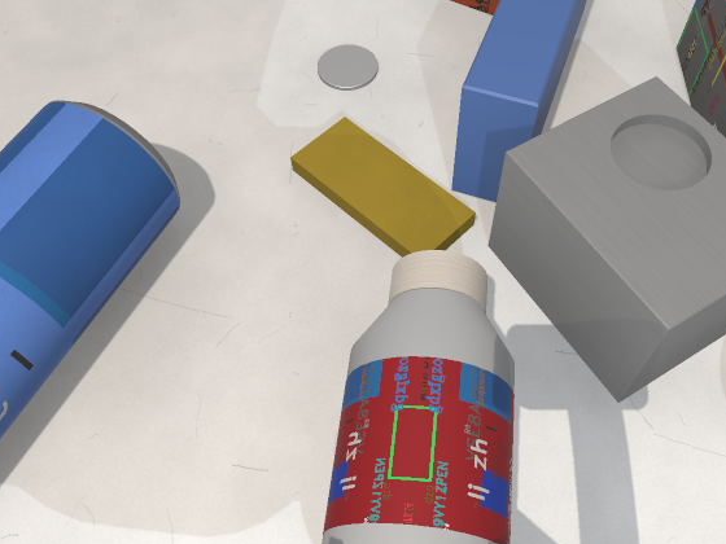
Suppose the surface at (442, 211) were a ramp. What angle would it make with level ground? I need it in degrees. 0
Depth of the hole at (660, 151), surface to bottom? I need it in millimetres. 4
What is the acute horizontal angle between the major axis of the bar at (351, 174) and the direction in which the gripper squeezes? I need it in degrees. 44
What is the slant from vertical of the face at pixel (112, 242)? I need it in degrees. 16
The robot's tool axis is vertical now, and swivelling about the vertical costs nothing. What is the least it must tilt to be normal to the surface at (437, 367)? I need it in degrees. 3
